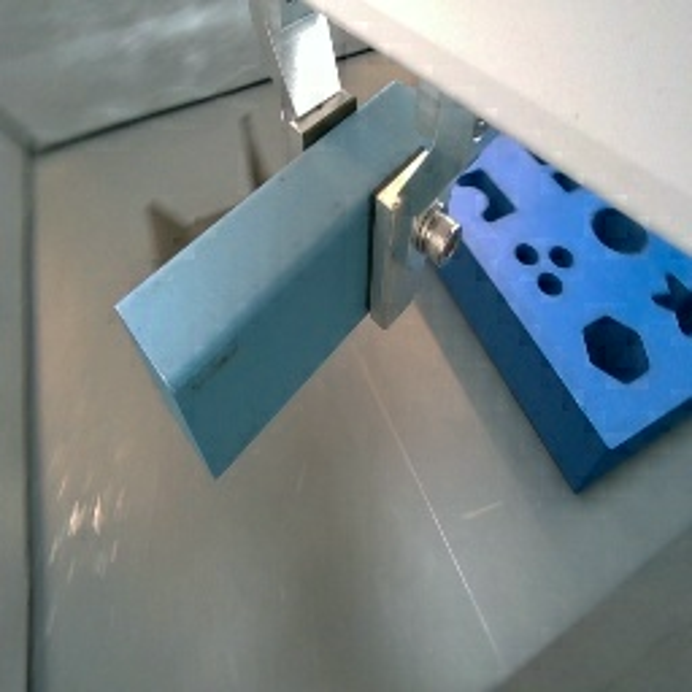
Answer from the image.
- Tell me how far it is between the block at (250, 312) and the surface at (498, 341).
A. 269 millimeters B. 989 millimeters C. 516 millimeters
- A
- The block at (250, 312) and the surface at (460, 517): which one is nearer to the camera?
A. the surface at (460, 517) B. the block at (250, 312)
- B
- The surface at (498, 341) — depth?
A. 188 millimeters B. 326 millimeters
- B
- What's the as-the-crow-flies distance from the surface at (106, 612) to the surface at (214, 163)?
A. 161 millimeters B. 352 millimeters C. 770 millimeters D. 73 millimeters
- B
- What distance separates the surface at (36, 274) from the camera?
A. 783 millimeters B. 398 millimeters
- B
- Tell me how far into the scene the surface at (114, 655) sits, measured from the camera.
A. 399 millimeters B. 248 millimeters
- B
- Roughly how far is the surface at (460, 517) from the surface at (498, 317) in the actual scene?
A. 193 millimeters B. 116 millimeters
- B
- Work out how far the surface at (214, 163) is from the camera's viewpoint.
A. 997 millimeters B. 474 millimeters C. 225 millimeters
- B
